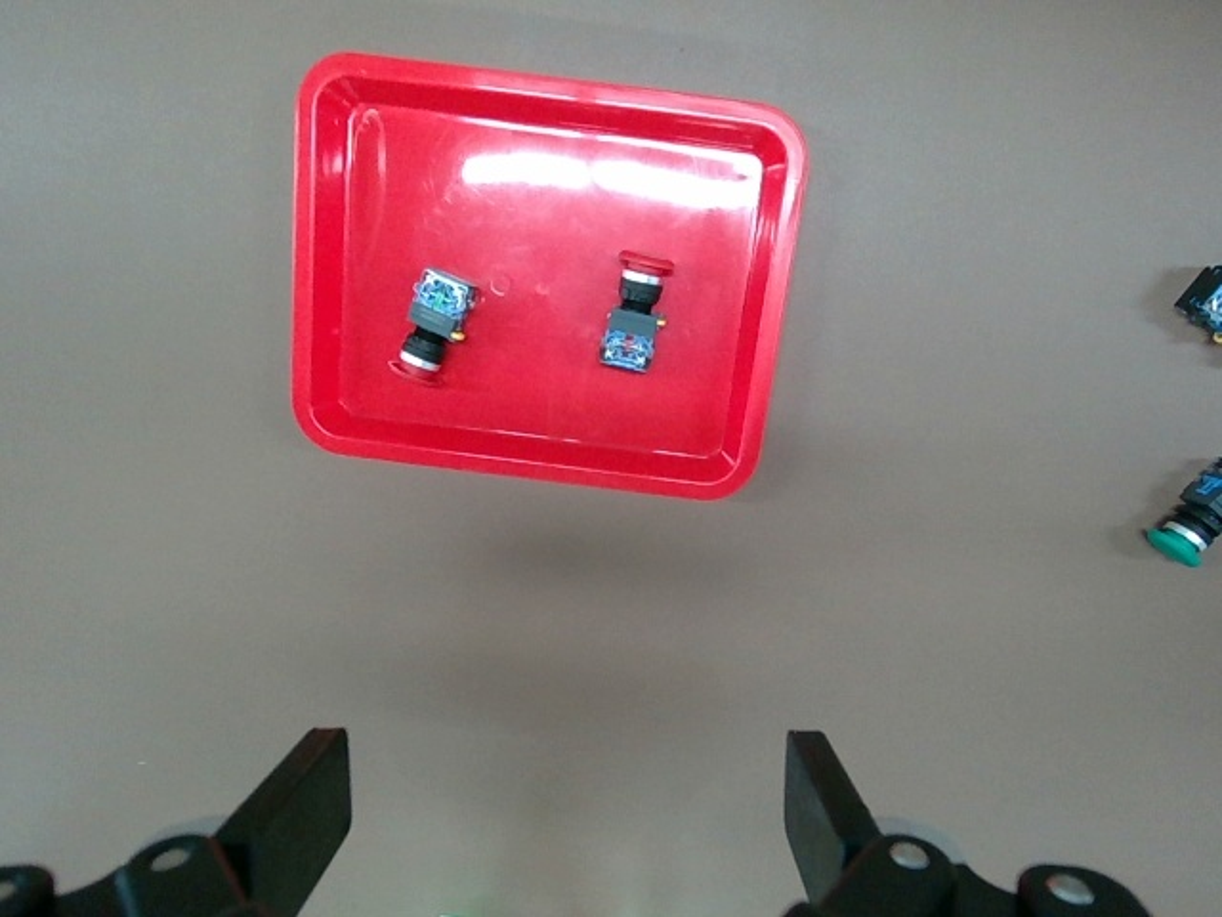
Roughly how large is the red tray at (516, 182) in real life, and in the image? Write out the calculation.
Real size: about 33.1 cm
Edge pixels: (295, 247), (782, 307)
Size in pixels = sqrt((782 - 295)^2 + (307 - 247)^2) = 491 px
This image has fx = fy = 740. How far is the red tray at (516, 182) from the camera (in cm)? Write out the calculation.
Depth = focal length * real size / size in pixels = 740 * 33.1 / 491 = 49.9 cm
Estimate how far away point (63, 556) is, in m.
0.587
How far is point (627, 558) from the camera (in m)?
0.574
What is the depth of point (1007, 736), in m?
0.602
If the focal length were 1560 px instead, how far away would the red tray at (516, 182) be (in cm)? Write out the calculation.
Depth = focal length * real size / size in pixels = 1560 * 33.1 / 491 = 105.2 cm
